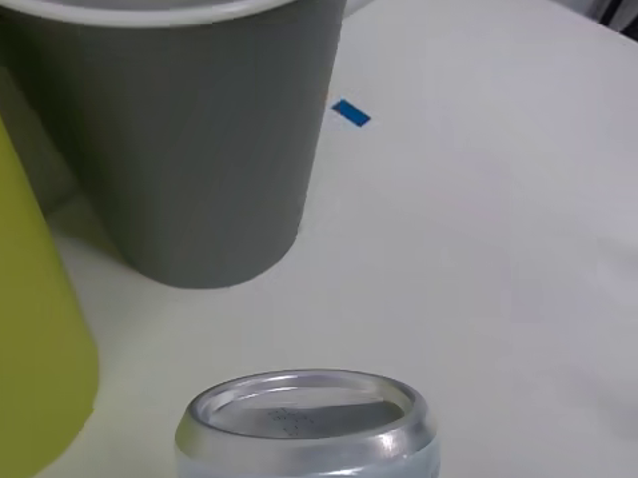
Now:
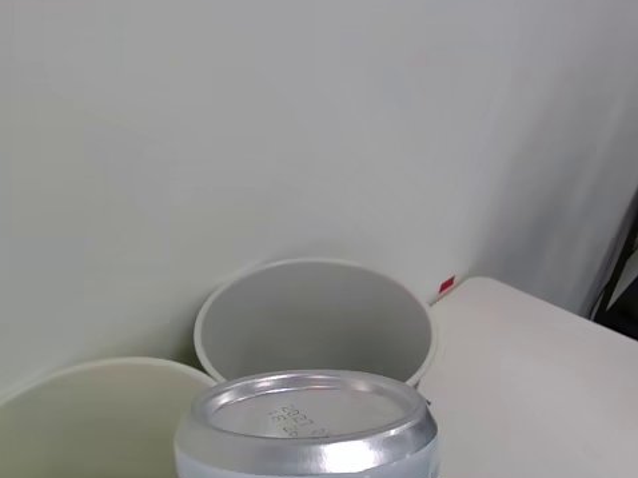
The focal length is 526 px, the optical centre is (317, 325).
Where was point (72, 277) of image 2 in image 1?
out of view
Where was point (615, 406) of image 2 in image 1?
[616, 129]
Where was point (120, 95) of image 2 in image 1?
out of view
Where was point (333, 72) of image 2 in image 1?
out of view
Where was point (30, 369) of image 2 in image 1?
out of view
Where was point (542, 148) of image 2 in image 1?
out of view
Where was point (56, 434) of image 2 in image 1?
out of view
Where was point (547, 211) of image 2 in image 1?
out of view
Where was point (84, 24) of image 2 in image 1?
out of view
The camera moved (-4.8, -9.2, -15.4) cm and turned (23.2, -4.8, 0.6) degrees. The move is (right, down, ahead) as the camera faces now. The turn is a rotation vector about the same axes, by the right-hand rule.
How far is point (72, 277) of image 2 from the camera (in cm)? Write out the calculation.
In image 1: out of view, so can't triangulate
Depth by eye ≈ 39.1 cm
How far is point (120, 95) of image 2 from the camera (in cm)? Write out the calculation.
In image 1: out of view, so can't triangulate
Depth by eye ≈ 35.3 cm
